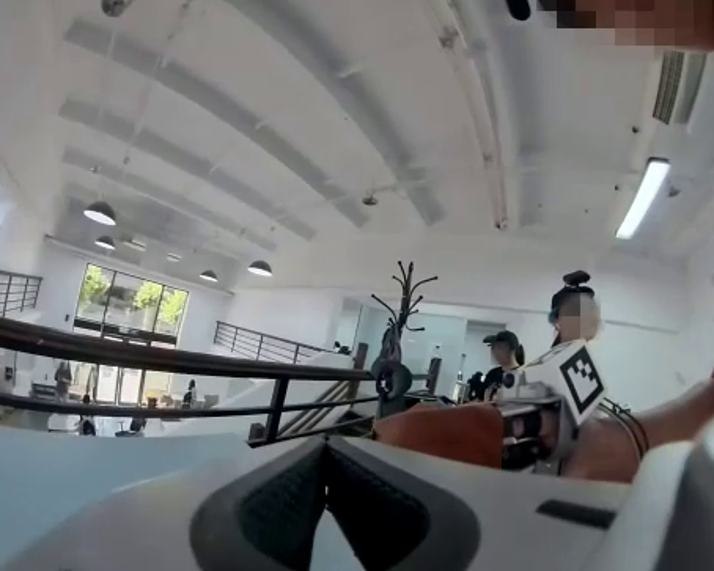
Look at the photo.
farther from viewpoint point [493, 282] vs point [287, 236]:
Point [287, 236].
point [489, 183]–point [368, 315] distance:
14.0 ft.
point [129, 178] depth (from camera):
11.3 ft.
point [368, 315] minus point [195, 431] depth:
14.5 ft.
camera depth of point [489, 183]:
9.5 ft.
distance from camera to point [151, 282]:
19.1 ft.
